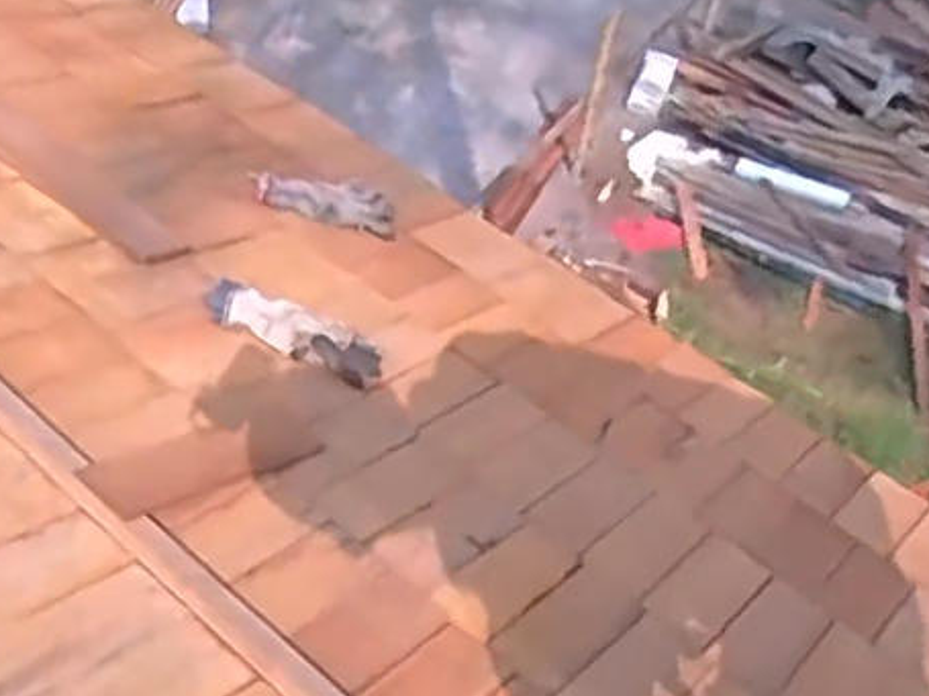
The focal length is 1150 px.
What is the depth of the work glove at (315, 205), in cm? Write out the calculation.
Edge pixels: (252, 182), (395, 215)
Actual span: about 21.0 cm
Span in the image = sqrt((395 - 252)^2 + (215 - 182)^2) = 147 px
Depth = focal length * actual span / span in the image = 1150 * 21.0 / 147 = 164.3 cm
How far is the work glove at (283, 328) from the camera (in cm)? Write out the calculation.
Edge pixels: (206, 293), (382, 374)
Actual span: about 22.6 cm
Span in the image = sqrt((382 - 206)^2 + (374 - 293)^2) = 194 px
Depth = focal length * actual span / span in the image = 1150 * 22.6 / 194 = 134.0 cm
